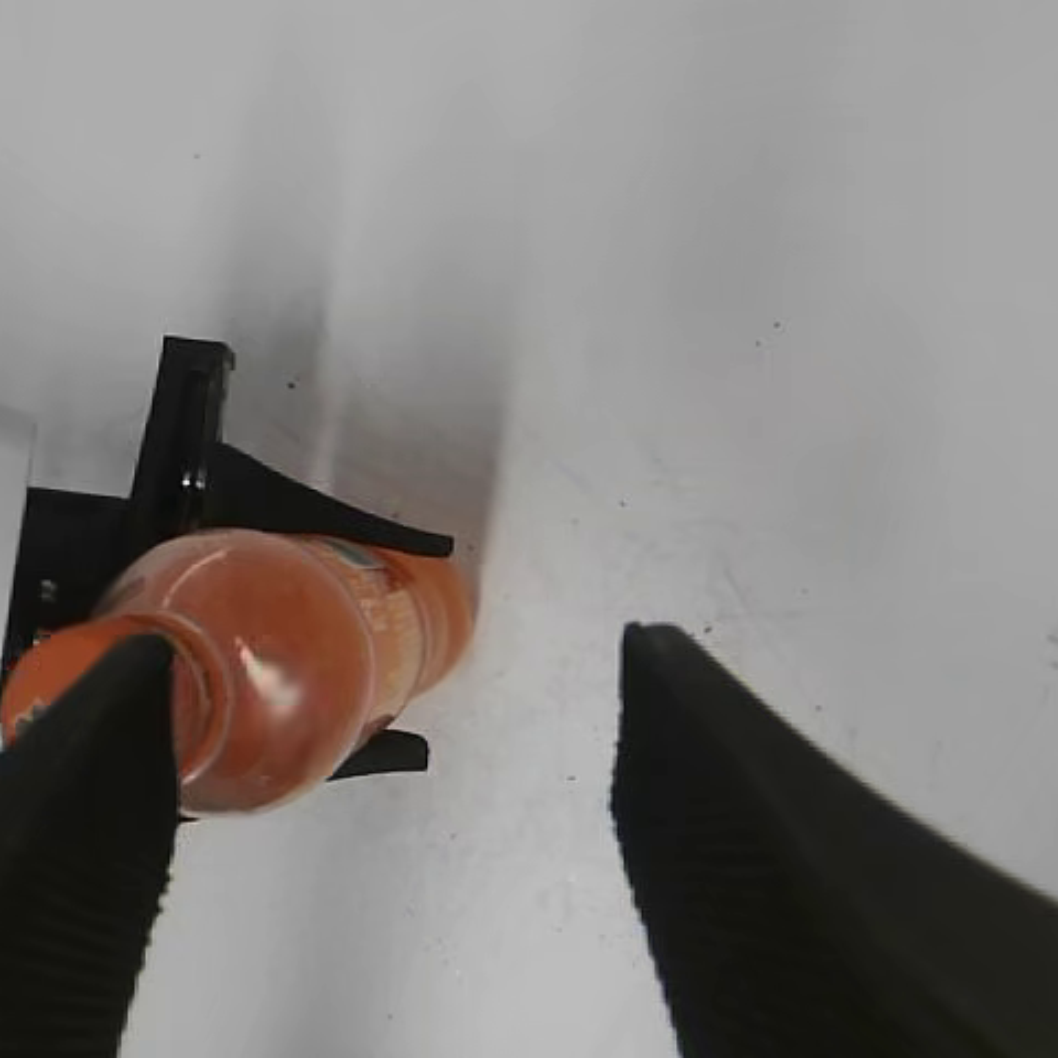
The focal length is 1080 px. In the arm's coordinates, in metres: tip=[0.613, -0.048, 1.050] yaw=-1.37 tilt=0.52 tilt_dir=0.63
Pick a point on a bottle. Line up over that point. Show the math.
Bottle: at (305, 662)
Where the gripper would land: (562, 591)
Error right in the image: about -0.031 m
Error up in the image: about -0.002 m
Image right, in the arm's axes = (cos(yaw), sin(yaw)) = (cos(-1.37), sin(-1.37)) = (0.199, -0.980)
Image up, in the arm's axes = (-sin(yaw), cos(yaw)) = (0.980, 0.199)
Move = error right * image right + error up * image up = -0.031 * (0.199, -0.980) + (-0.002) * (0.980, 0.199) = (-0.008, 0.030) m
Goal = tip + move = (0.613, -0.048) + (-0.008, 0.030) = (0.605, -0.018) m
Distance to move = sqrt((-0.008)^2 + 0.030^2) = 0.031 m
Already lined up (within 0.02 m)? 0.031 >= 0.02, so no
